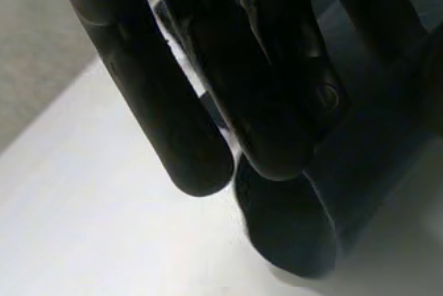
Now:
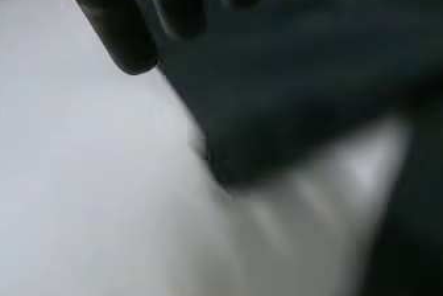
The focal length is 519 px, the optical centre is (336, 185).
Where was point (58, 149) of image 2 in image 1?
[157, 213]
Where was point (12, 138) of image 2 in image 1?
[116, 214]
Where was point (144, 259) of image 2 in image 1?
[254, 279]
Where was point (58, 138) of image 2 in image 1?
[153, 203]
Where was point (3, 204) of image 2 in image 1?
[127, 267]
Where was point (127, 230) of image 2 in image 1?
[233, 260]
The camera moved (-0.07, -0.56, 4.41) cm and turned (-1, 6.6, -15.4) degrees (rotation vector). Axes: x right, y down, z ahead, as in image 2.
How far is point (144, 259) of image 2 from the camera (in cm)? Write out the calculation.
Same point in image 1: (254, 279)
Lens distortion: small
With the camera's turn undone = (254, 279) rotated by (1, -6.6, 15.4) degrees = (171, 238)
Shift in x = 171 - 144 = 27 px
Pixels from centre = 171 - 336 = -165 px
Depth = (focal length * move right - pixels from centre * move ahead) / shift = (519 * (-0.07) - (-165) * 4.41) / 27 = (-36.33 - (-727.65)) / 27 = 691.32 / 27 = 25.6 cm
